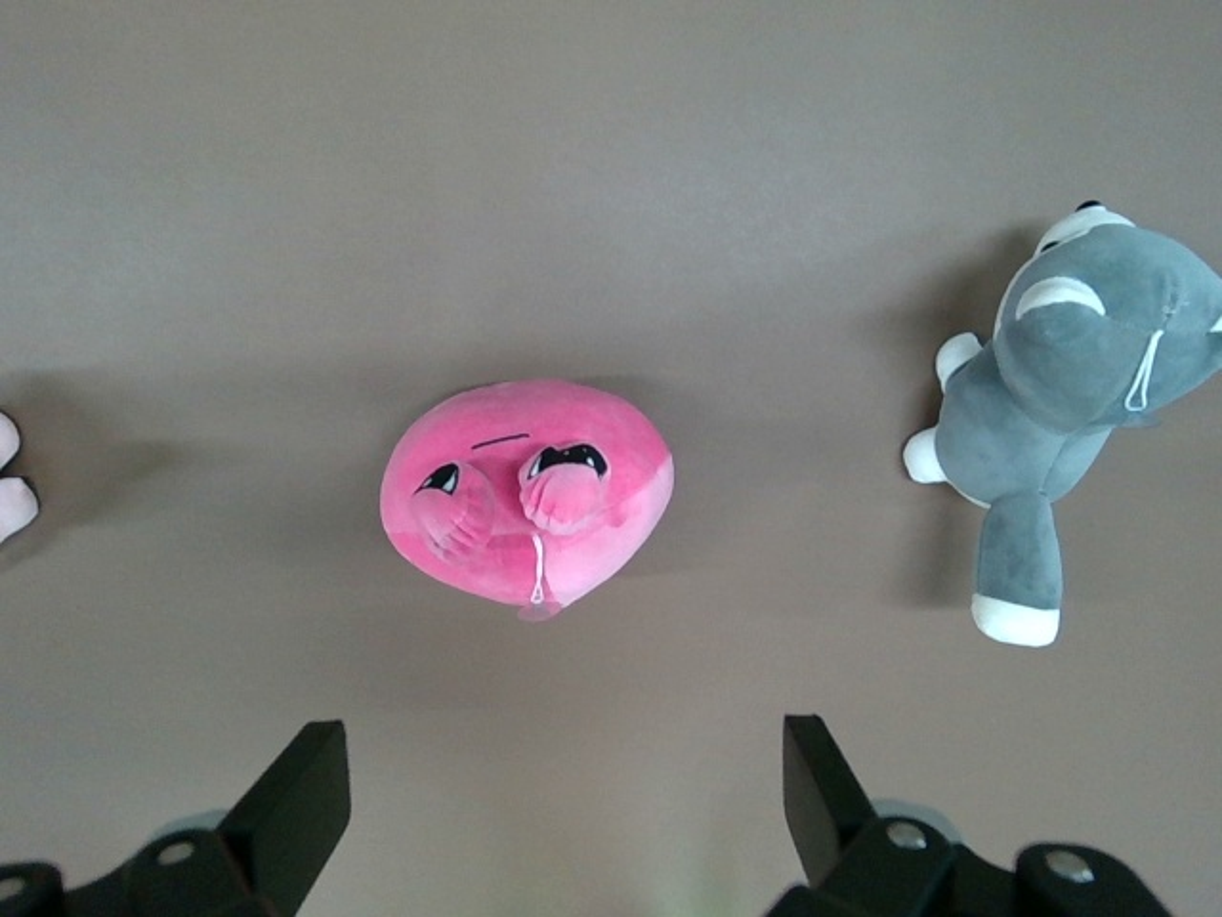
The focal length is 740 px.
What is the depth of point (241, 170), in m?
0.509
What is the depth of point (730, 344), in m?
0.537
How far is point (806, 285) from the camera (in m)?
0.526
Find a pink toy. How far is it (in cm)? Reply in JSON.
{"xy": [524, 488], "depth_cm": 38.2}
